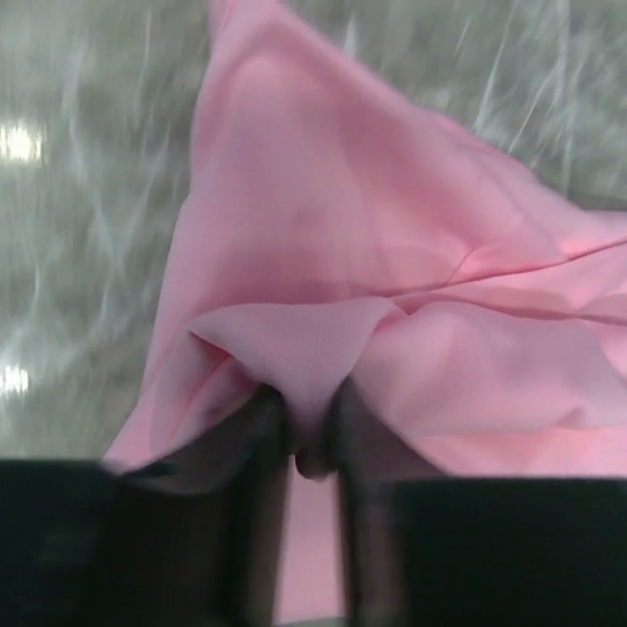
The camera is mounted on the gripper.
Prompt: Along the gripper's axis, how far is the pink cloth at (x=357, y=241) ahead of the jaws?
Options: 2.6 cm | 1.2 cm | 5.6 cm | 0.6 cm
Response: 5.6 cm

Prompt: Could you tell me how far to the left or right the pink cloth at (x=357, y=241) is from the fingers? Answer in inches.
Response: right: 0.5 in

